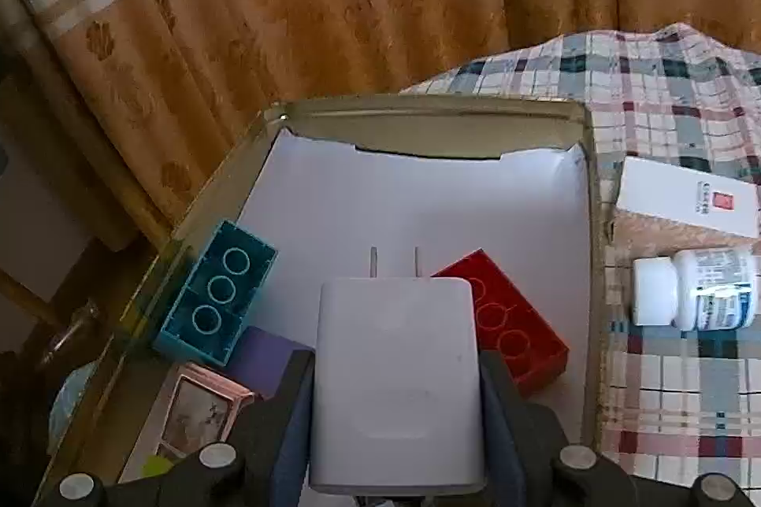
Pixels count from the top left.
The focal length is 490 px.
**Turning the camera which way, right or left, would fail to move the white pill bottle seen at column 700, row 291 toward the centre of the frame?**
Left.

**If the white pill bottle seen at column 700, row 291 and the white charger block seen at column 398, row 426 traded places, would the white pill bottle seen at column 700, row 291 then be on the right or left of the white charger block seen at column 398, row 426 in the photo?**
Left.

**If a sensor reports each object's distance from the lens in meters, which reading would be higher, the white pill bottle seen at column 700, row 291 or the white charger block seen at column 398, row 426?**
The white pill bottle.

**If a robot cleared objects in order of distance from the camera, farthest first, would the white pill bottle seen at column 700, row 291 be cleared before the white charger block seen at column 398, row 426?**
Yes.

